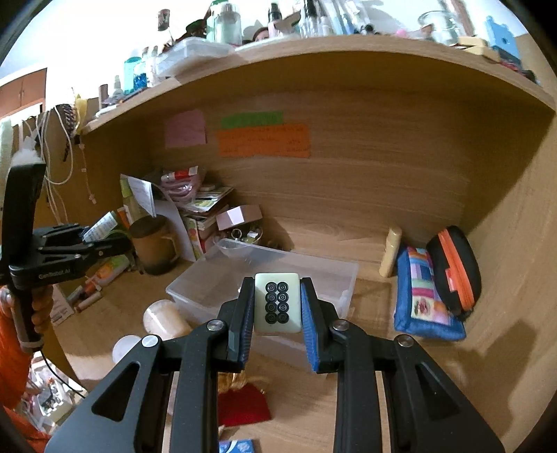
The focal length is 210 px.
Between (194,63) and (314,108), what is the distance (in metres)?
0.242

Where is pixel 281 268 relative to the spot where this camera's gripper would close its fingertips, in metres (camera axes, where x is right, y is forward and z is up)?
(0.009, 0.256, -0.030)

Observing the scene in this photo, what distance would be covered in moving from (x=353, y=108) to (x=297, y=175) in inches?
6.61

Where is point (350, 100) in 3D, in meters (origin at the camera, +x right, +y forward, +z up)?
(0.127, 0.298, 0.220)

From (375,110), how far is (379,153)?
0.252 feet

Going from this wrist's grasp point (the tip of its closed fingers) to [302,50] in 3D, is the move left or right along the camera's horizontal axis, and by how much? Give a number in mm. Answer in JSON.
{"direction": "right", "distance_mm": 20}

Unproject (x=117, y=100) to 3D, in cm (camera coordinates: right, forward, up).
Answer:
(-27.7, 24.8, 23.0)

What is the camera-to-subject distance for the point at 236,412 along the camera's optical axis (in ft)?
0.586

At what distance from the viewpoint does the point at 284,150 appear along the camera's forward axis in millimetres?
393

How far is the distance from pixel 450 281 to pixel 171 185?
553 mm

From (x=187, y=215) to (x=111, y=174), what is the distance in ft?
0.869

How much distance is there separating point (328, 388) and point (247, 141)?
44.9cm

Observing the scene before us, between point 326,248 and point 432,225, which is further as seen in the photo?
point 326,248

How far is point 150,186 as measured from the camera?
33.5 cm

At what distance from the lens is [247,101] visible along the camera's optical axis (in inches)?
14.42

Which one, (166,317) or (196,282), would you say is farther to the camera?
(196,282)

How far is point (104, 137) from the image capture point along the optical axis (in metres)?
0.373

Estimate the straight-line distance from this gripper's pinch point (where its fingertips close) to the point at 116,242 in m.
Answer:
0.171

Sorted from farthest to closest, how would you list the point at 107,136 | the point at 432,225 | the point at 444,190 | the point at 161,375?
the point at 107,136 → the point at 432,225 → the point at 444,190 → the point at 161,375

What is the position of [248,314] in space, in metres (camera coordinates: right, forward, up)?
(-0.011, 0.085, -0.035)

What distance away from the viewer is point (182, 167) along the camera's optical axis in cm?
51.0

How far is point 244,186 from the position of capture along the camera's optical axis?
469mm

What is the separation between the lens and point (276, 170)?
16.60 inches

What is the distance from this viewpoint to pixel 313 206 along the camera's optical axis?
1.402 feet

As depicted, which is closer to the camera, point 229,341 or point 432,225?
point 229,341

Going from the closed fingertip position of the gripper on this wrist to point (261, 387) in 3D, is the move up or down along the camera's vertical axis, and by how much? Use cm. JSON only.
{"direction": "down", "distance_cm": 16.5}

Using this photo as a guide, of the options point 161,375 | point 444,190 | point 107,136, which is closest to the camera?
point 161,375
